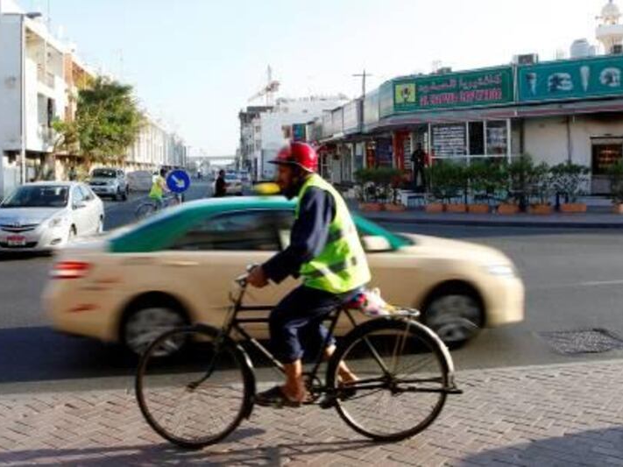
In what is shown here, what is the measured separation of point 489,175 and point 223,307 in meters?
19.9

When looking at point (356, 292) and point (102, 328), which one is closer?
point (356, 292)

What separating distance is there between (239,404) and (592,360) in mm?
3514

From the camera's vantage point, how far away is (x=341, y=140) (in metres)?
47.0

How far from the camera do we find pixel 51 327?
826cm

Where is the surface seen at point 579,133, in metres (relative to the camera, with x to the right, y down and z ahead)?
(9.39, -3.50, 27.94)

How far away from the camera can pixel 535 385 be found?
5.71m

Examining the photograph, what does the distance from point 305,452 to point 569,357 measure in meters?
3.33

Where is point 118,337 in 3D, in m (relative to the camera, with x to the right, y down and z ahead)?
(-1.66, 0.90, 6.84)

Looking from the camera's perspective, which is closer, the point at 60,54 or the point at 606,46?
the point at 606,46

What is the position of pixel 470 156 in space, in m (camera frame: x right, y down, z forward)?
(5.91, -2.86, 29.56)

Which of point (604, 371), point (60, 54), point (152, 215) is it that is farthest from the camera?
point (60, 54)

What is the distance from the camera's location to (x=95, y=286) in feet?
22.3

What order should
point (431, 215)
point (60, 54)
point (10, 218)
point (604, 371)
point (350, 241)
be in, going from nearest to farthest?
point (350, 241)
point (604, 371)
point (10, 218)
point (431, 215)
point (60, 54)

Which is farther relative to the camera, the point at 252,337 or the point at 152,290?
the point at 152,290

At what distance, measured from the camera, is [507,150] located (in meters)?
28.6

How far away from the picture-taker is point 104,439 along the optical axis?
4.73 meters

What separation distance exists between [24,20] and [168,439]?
4243cm

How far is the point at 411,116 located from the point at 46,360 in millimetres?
25557

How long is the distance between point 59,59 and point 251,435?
55.5 m

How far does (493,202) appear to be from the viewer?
26262 mm

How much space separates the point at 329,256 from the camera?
14.7 ft

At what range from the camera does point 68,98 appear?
57.8 m
